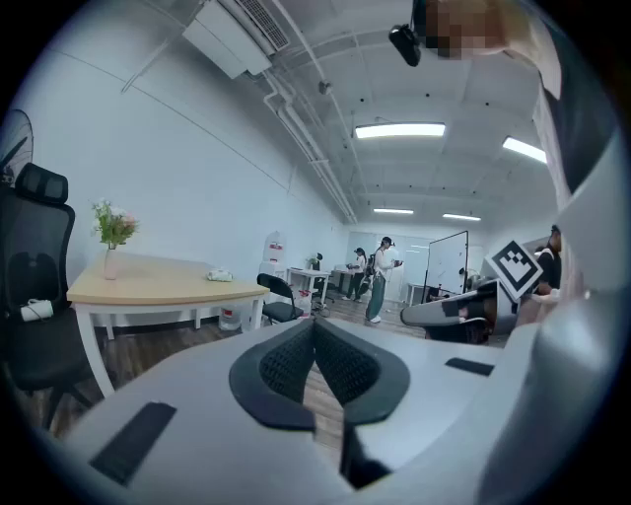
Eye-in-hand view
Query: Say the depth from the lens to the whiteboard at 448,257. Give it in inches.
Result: 78.4 inches.
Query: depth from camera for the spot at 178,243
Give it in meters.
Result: 1.114 meters.
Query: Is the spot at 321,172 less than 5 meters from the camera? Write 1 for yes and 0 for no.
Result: 1
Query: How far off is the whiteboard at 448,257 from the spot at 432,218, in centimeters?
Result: 332.1 centimeters.
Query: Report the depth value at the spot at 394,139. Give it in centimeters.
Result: 245.3 centimeters.
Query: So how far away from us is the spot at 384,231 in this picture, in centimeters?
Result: 502.6 centimeters.
